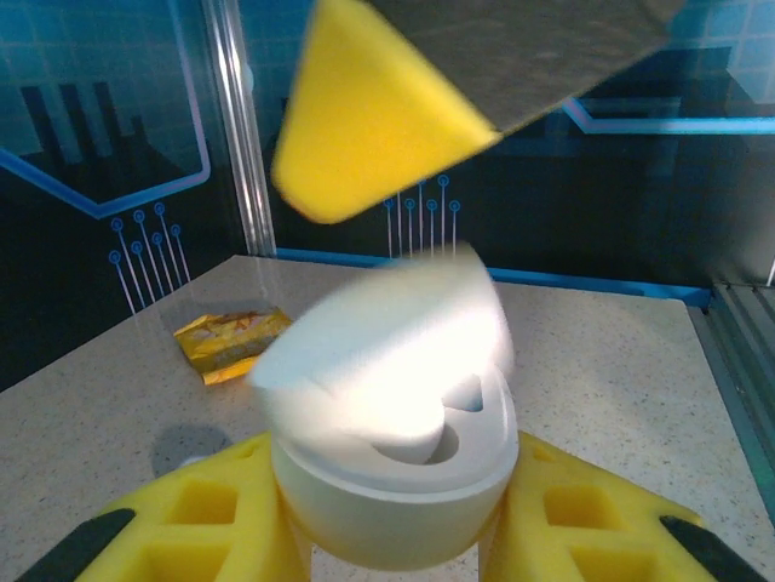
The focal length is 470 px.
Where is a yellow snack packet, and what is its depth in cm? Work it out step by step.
Location: (222, 346)
Edge pixels: (192, 363), (280, 310)
Apparent size = sqrt((280 - 192)**2 + (363 - 310)**2) = 103 px
Real size ~ 12.4 cm
Depth = focal length * real size / apparent size = 470 * 12.4 / 103 = 56.6 cm
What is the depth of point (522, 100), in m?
0.071
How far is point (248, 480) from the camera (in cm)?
6.8
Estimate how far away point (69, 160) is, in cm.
55.1
